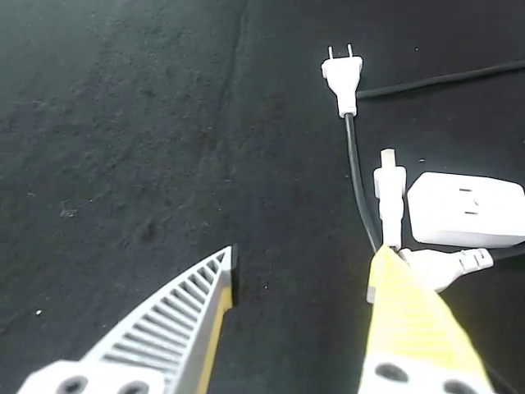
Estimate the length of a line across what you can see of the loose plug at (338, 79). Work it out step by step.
True size ≈ 2.1 cm
Endpoints: (324, 78), (358, 82)
Apparent size = √((358 - 324)² + (82 - 78)²) = 34 px
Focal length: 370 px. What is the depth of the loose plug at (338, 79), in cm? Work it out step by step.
Distance = focal length · true size / apparent size = 370 · 2.1 / 34 = 22.9 cm
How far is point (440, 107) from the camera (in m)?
0.22
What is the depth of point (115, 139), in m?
0.22
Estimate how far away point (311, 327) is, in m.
0.16
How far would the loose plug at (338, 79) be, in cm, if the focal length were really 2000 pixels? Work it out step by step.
Distance = focal length · true size / apparent size = 2000 · 2.1 / 34 = 123.5 cm
